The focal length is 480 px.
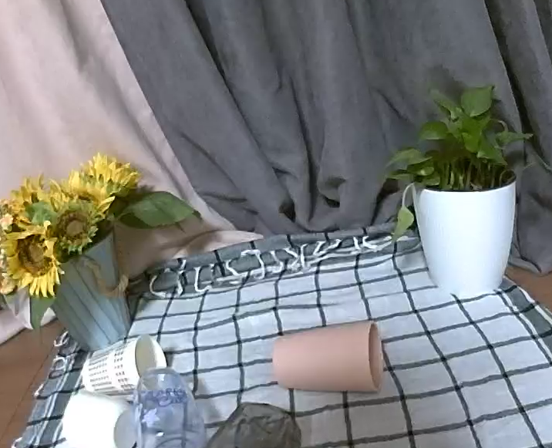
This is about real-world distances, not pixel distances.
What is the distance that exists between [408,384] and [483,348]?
10.6 centimetres

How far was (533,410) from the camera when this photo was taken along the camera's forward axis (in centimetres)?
39.0

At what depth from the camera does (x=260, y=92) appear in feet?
2.275

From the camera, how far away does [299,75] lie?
0.694m

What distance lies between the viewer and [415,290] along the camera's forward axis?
0.649 meters

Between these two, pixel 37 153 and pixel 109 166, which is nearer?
pixel 109 166

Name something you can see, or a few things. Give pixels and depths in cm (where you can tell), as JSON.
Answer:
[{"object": "clear bluish cup", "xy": [167, 421]}, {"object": "pink cup", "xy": [328, 356], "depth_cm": 46.3}, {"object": "patterned cup", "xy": [121, 362], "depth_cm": 53.2}, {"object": "white cup", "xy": [98, 421], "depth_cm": 44.2}]

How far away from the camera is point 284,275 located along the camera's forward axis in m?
0.775

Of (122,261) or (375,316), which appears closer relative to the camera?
(375,316)

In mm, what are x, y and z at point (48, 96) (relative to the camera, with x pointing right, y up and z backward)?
(-362, 225, -692)

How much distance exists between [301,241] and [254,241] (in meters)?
0.080

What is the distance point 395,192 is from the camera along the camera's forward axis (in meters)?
0.758

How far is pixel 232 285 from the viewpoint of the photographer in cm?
78.1

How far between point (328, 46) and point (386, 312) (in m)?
0.374

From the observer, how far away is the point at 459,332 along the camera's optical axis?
53.7 centimetres

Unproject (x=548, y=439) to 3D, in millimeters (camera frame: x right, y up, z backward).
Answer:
(252, -186, -351)

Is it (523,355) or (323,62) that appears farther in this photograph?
(323,62)

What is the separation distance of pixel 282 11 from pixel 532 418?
625 mm
